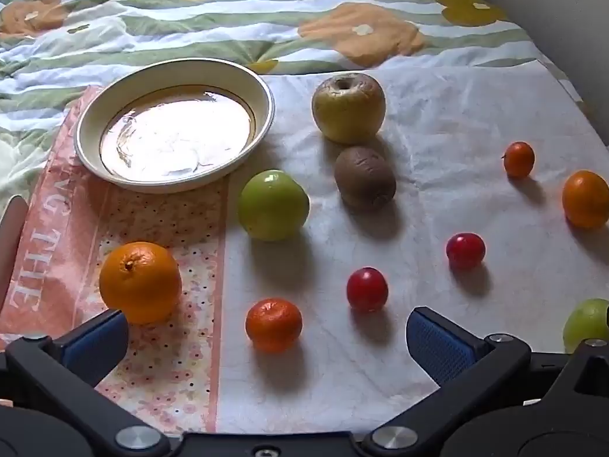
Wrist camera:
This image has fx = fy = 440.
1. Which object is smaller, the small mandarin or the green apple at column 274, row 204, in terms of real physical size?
The small mandarin.
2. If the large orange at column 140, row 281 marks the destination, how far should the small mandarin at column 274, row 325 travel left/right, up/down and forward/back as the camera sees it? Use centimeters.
Left 9.2 centimetres; up 2.8 centimetres; forward 0.5 centimetres.
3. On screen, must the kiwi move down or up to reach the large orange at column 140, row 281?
Down.
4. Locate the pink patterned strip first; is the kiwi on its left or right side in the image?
Right.
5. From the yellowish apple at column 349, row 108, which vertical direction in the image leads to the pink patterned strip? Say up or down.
Down.
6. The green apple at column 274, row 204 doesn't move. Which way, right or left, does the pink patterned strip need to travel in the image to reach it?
Right.
